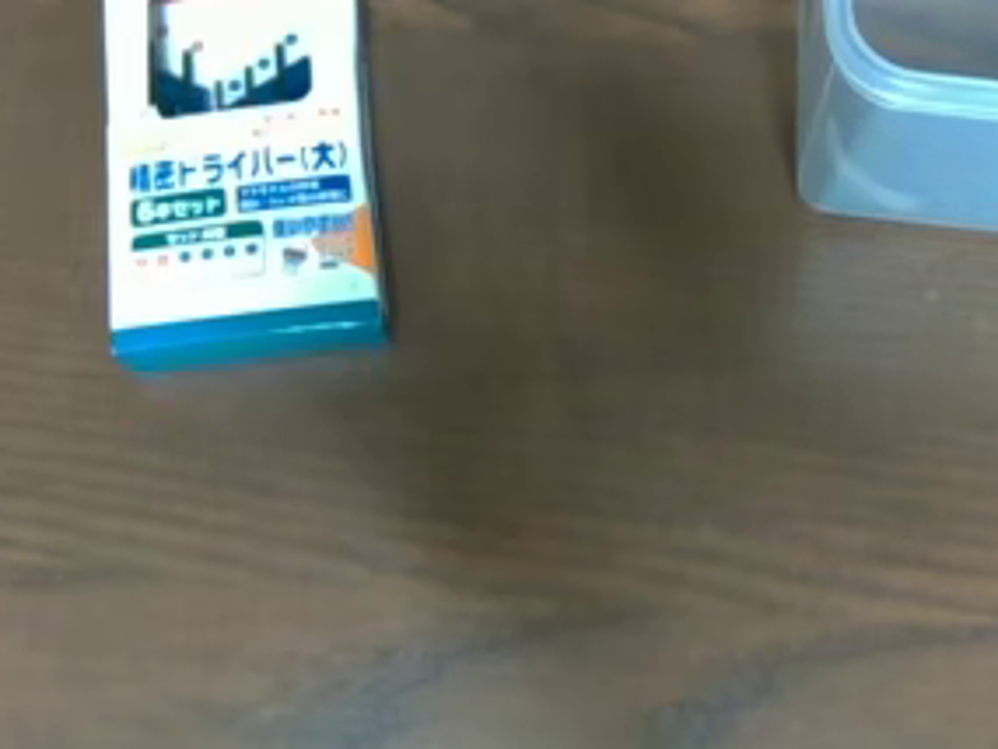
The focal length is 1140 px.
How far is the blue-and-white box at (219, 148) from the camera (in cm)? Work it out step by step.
Real size ≈ 7.6 cm
Endpoints: (110, 158), (368, 136)
Apparent size = √((368 − 110)² + (158 − 136)²) = 259 px
Depth = focal length × real size ÷ apparent size = 1140 × 7.6 ÷ 259 = 33.5 cm
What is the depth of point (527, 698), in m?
0.313
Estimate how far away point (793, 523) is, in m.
0.327
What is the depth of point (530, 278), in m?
0.346
